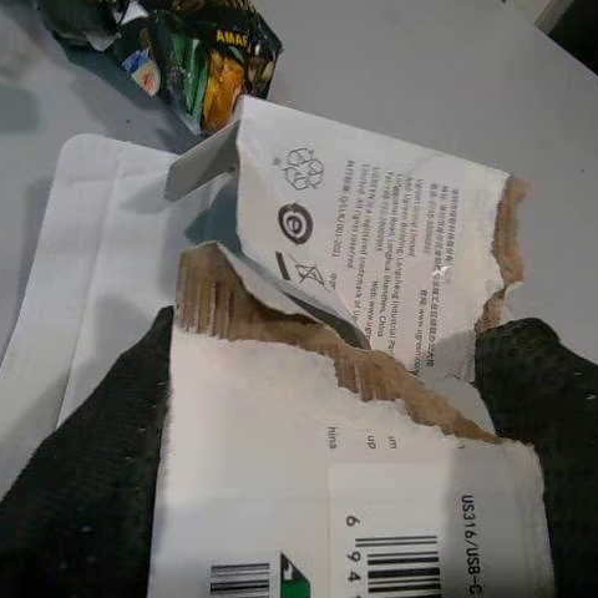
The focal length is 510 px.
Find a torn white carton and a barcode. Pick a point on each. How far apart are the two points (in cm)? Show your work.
Torn white carton: pixel (385, 231), depth ≈ 10.5 cm
Barcode: pixel (403, 561), depth ≈ 6.5 cm
Offset in the image plane ≈ 4.8 cm
Depth offset = 10.5 - 6.5 = 4.0 cm
Total distance = √(offset in the image plane² + depth offset²) = √(4.8² + 4.0²) = 6.2 cm
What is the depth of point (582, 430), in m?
0.069
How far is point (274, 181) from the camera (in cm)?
9.9
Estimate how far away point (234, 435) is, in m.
0.071
